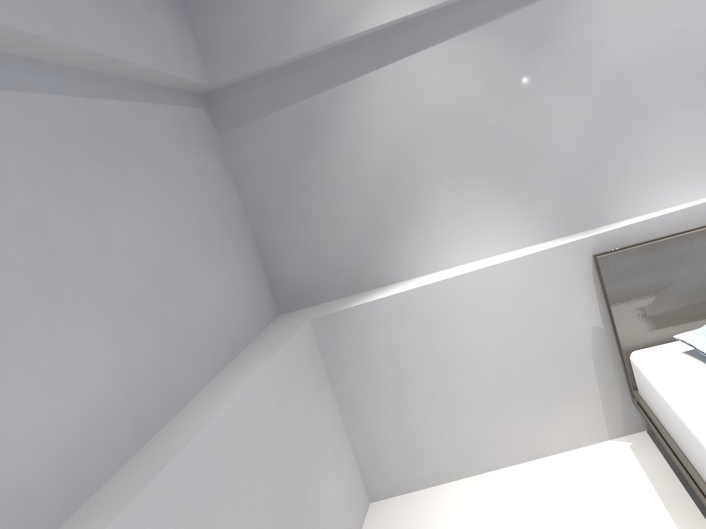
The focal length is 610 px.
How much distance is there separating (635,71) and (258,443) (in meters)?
2.09

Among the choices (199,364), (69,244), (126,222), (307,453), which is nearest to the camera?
(69,244)

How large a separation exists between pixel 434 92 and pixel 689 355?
57.8 inches

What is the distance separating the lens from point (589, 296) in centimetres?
259

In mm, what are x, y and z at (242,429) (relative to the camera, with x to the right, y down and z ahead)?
(-339, 506, 1873)

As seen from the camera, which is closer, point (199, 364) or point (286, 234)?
point (199, 364)

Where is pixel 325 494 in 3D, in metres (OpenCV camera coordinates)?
(-0.10, 0.88, 2.34)

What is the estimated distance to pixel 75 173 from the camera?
5.65 ft

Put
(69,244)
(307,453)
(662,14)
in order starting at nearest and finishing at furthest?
(69,244)
(307,453)
(662,14)

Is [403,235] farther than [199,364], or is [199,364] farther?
[403,235]

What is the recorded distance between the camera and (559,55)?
2.56m

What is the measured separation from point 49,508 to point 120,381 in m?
0.41

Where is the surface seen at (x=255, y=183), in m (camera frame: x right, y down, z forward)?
(-0.46, -0.38, 2.88)

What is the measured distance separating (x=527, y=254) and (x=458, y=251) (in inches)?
12.9

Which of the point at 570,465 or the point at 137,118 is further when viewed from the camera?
the point at 570,465

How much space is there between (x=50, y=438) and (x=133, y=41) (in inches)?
52.7

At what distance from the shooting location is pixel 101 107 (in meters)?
1.95

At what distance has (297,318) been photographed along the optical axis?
2.76 meters

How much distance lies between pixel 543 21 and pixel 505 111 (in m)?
0.39

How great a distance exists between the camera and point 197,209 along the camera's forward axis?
242 cm

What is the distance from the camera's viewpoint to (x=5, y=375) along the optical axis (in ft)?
4.25

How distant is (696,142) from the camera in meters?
2.54

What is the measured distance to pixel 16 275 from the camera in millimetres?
1404
